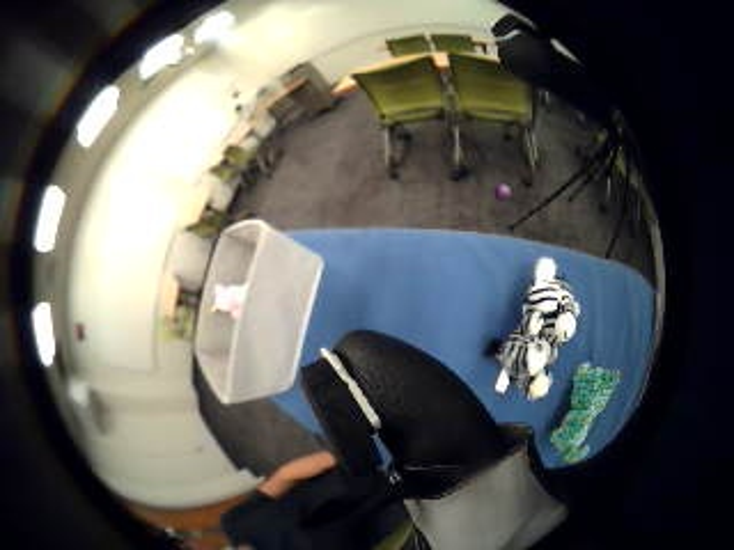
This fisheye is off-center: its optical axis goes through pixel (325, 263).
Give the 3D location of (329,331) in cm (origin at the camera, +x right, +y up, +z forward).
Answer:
(0.7, -14.6, 36.5)

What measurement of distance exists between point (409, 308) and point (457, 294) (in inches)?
3.50

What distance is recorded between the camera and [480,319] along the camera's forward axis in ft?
0.739

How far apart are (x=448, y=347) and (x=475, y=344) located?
0.048 metres

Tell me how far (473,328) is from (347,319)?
235 mm

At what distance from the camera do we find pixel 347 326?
1.142 ft

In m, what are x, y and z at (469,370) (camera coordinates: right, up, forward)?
(0.233, -0.175, 0.208)

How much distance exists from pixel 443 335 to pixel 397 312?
0.091 meters

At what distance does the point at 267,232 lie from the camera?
0.282m

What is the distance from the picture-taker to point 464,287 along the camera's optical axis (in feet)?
0.837

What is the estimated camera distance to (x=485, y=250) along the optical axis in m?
0.249

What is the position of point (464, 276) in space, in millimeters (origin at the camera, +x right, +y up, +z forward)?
(241, -23, 260)

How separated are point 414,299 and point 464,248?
13.3 cm

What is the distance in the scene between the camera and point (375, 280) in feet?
1.139

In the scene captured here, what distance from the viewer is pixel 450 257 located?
28.1 cm

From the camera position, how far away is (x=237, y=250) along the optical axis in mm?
434

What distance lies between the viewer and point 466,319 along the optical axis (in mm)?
239
